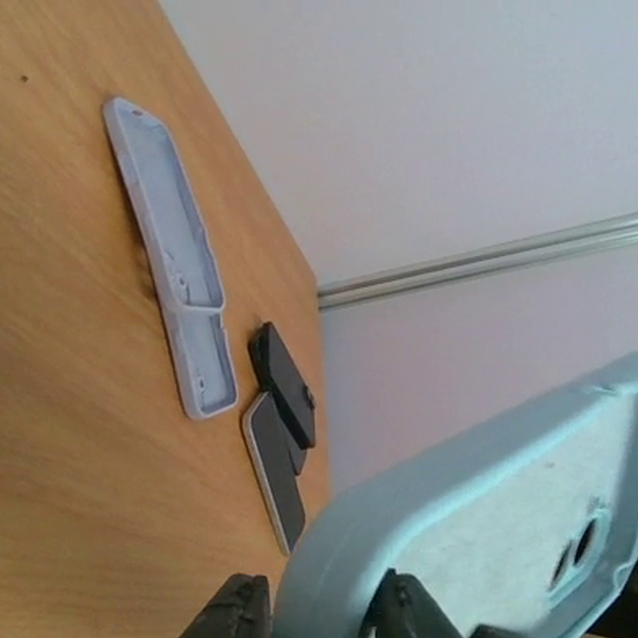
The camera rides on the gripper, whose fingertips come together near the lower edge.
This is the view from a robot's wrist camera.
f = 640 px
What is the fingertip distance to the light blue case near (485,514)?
Close to 4.2 cm.
